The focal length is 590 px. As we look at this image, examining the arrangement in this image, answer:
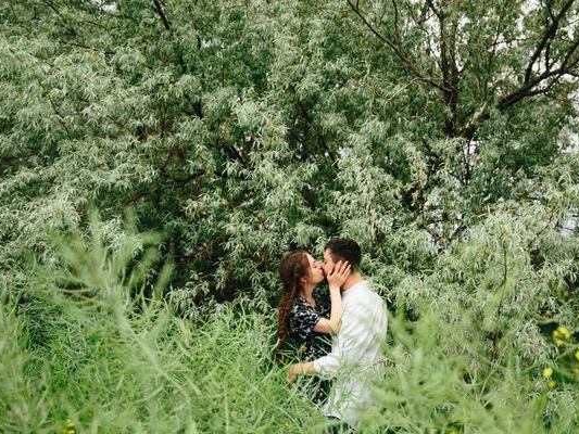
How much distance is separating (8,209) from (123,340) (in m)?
4.63

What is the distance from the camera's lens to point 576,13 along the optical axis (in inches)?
292

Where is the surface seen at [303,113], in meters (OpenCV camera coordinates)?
(0.17, -1.23, 6.97)

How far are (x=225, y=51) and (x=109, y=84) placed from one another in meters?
1.53

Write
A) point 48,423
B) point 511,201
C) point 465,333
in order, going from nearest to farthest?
point 48,423, point 465,333, point 511,201

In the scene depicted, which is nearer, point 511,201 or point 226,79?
point 511,201

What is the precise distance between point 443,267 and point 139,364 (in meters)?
3.93

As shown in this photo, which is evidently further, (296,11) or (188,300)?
(296,11)

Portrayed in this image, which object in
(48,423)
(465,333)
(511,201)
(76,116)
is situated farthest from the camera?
(76,116)

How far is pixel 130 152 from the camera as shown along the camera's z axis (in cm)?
646

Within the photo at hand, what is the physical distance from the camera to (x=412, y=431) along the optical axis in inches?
90.0

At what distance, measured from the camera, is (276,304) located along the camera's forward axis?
6.28m

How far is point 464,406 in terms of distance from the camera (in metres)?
1.81

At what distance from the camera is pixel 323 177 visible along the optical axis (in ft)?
22.6

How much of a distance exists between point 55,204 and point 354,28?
4126mm

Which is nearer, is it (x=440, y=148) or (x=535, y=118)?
(x=440, y=148)

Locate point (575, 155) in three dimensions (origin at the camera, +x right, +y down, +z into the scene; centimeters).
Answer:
(329, -71, 670)

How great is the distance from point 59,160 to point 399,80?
4050 mm

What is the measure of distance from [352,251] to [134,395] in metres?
2.00

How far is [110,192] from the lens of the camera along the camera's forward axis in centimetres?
653

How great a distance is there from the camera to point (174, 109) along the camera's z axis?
23.6ft

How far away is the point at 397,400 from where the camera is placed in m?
1.71

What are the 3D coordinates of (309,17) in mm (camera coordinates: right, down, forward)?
(237, -2412, 7110)
